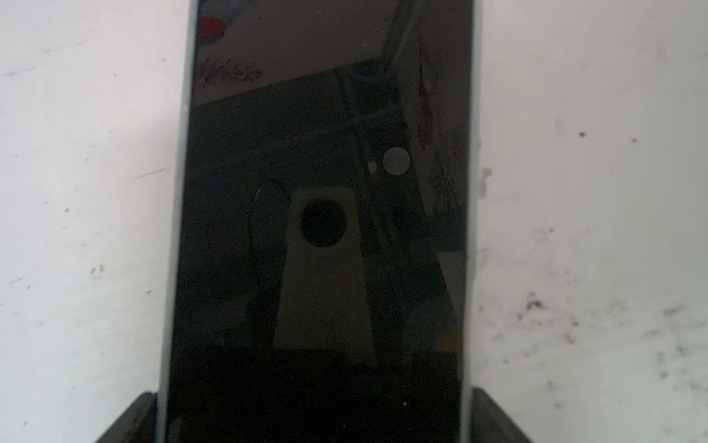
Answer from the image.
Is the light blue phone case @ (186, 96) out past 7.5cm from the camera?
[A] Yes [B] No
[A]
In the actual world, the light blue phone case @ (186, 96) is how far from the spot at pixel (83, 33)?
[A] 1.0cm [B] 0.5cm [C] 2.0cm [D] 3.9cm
[D]
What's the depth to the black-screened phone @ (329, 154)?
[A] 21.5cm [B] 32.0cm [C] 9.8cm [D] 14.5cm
[C]
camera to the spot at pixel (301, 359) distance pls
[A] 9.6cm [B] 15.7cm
[A]
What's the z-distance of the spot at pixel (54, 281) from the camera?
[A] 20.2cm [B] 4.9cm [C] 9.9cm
[C]
